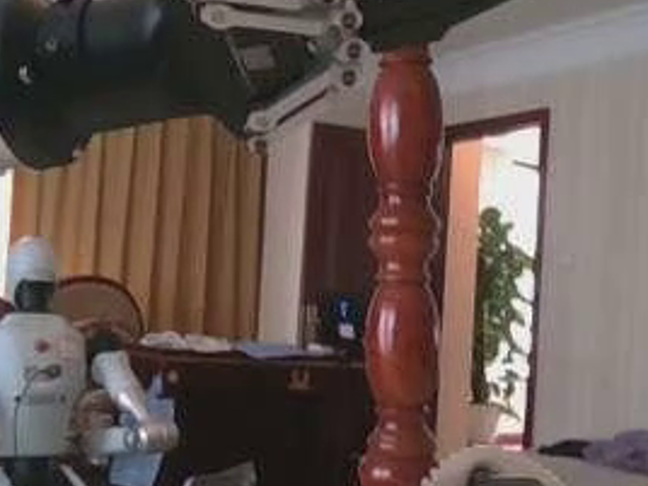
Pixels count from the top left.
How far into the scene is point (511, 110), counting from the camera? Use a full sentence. From the look of it, point (511, 110) is 5.2 meters from the camera.
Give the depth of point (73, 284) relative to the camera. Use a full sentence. Measured from the camera, point (73, 284) is 4.8 meters away.
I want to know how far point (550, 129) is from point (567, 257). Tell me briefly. Straight-line distance, point (550, 129) to point (567, 257): 0.7 meters.
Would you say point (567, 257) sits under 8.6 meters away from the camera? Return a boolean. True
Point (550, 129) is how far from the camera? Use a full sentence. Looking through the camera, point (550, 129) is about 4.9 meters away.
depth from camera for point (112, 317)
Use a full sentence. From the look of it, point (112, 317) is 4.9 meters from the camera.
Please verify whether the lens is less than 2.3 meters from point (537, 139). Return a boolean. False
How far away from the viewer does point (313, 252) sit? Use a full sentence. The camera is separated from point (313, 252) by 5.2 meters.
